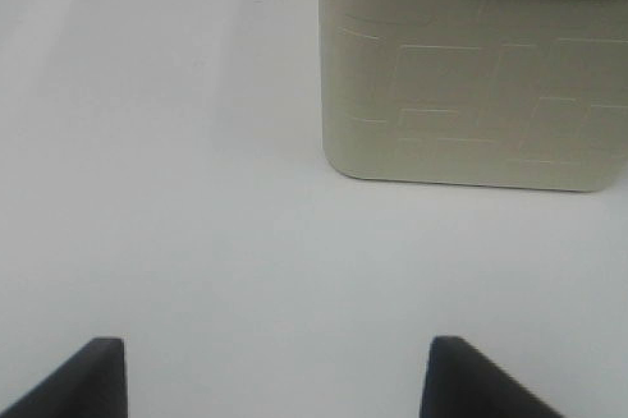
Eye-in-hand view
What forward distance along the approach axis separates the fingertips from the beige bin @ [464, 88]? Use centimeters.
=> It's 28.9 cm.
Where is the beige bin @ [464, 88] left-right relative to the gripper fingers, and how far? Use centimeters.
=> Roughly 12.2 cm right for the beige bin @ [464, 88].
